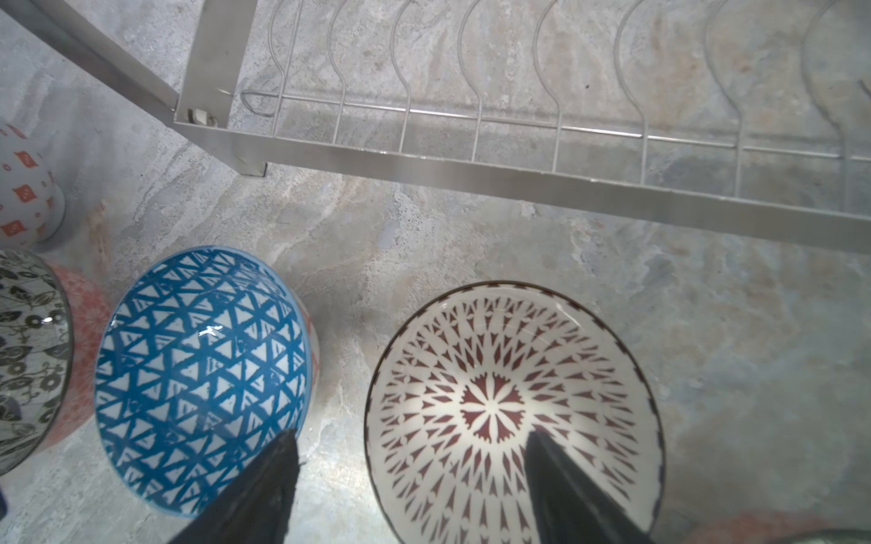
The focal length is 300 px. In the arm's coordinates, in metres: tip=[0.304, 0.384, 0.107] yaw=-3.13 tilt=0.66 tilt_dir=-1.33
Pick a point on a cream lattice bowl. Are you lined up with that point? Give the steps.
Cream lattice bowl: pixel (509, 405)
Going straight down, the gripper lands at: (433, 394)
Offset right in the picture ≈ 0.041 m
Offset up in the picture ≈ -0.005 m
Picture right, in the arm's axes = (cos(yaw), sin(yaw)) = (cos(-3.13), sin(-3.13)) = (-1.000, -0.012)
Picture up, in the arm's axes = (-sin(yaw), cos(yaw)) = (0.012, -1.000)
Move = offset right × picture right + offset up × picture up = 0.041 × (-1.000, -0.012) + (-0.005) × (0.012, -1.000) = (-0.041, 0.005) m
New position = tip + move = (0.304, 0.384) + (-0.041, 0.005) = (0.263, 0.389) m
Length of the move = √((-0.041)² + 0.005²) = 0.041 m
Lined up (within 0.02 m)? 0.041 ≥ 0.02, so no
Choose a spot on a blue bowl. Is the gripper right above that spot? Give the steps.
Blue bowl: pixel (198, 376)
Going straight down, the gripper lands at: (433, 394)
Offset right in the picture ≈ -0.148 m
Offset up in the picture ≈ 0.007 m
Picture right, in the arm's axes = (cos(yaw), sin(yaw)) = (cos(-3.13), sin(-3.13)) = (-1.000, -0.012)
Picture up, in the arm's axes = (-sin(yaw), cos(yaw)) = (0.012, -1.000)
Move = offset right × picture right + offset up × picture up = -0.148 × (-1.000, -0.012) + 0.007 × (0.012, -1.000) = (0.148, -0.005) m
New position = tip + move = (0.304, 0.384) + (0.148, -0.005) = (0.452, 0.379) m
Length of the move = √(0.148² + (-0.005)²) = 0.148 m
Lined up (within 0.02 m)? 0.148 ≥ 0.02, so no
